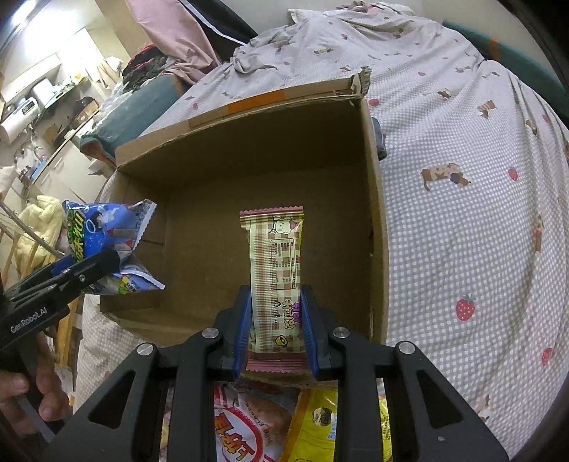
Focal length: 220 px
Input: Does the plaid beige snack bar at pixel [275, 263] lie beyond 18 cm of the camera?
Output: no
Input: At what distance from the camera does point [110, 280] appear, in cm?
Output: roughly 13.4 cm
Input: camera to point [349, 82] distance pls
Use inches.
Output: roughly 9.4 in
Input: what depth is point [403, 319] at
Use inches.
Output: roughly 6.6 in
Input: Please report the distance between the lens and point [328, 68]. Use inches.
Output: roughly 20.1 in
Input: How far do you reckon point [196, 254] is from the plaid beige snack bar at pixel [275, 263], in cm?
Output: roughly 17.7 cm
